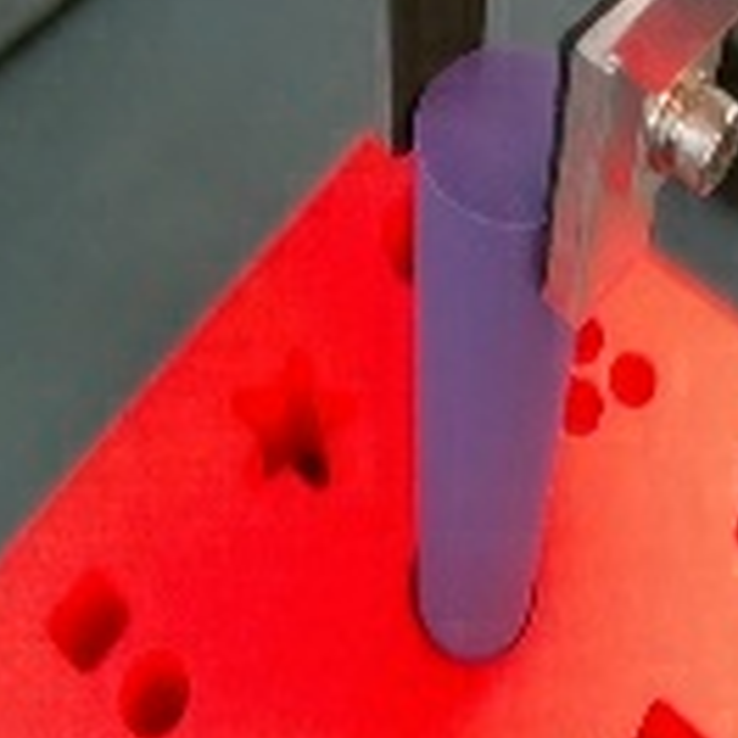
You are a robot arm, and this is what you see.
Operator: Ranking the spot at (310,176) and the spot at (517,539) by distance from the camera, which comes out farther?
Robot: the spot at (310,176)
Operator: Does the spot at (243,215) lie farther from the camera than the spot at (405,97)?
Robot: yep
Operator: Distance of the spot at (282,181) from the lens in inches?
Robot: 14.8 inches
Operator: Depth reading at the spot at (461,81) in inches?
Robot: 5.9 inches
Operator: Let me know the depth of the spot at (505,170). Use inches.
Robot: 5.6 inches
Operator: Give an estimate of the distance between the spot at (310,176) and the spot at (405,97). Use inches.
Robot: 9.2 inches
